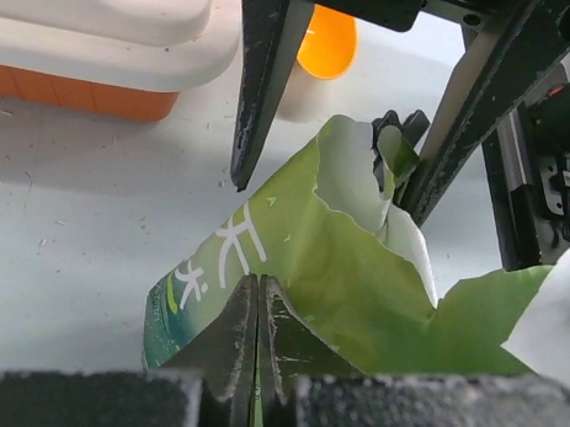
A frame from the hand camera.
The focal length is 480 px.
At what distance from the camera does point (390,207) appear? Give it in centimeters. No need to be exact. 15
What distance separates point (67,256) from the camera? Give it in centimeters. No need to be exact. 33
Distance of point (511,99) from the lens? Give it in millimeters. 139
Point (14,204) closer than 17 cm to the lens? no
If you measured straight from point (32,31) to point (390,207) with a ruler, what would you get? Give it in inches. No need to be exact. 9
